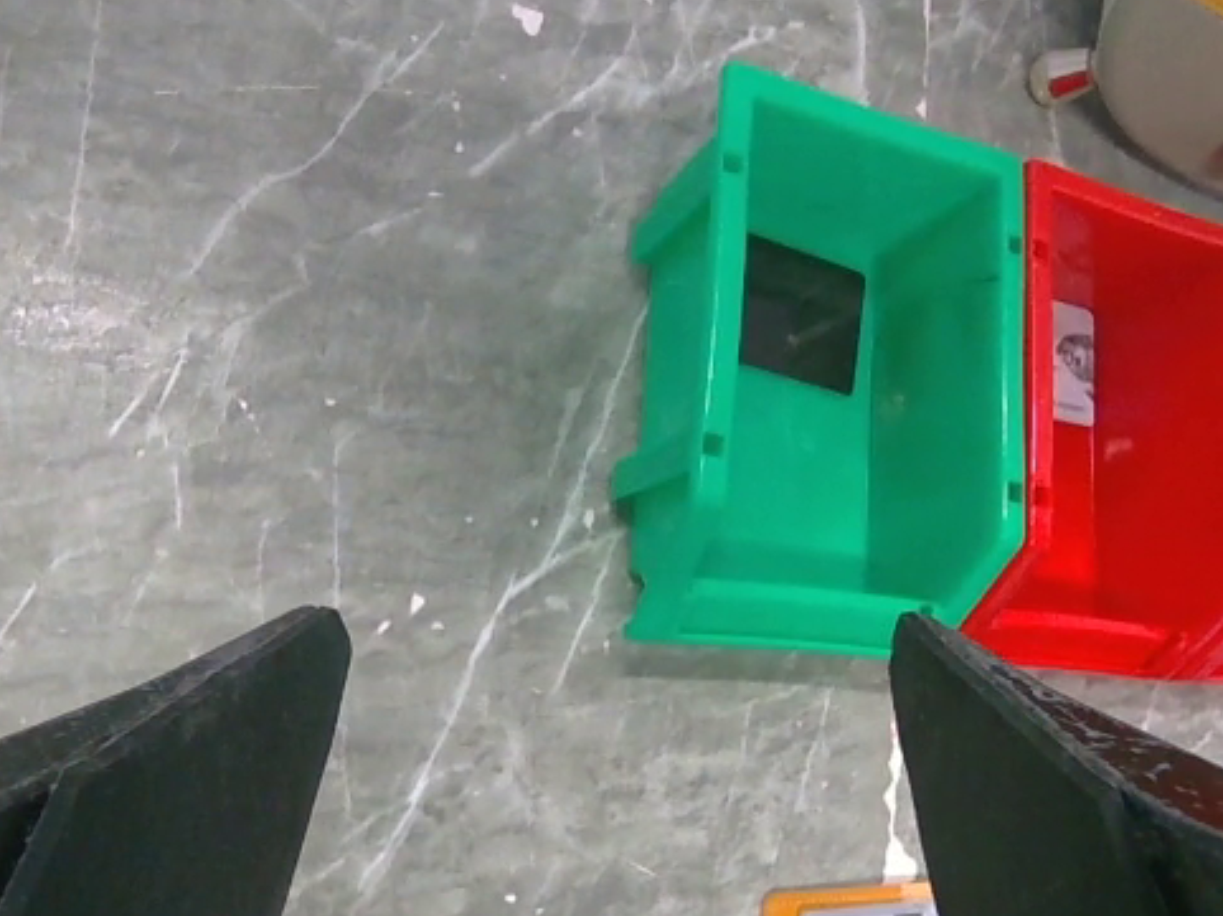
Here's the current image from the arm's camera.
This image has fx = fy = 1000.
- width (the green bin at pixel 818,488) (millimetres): 129
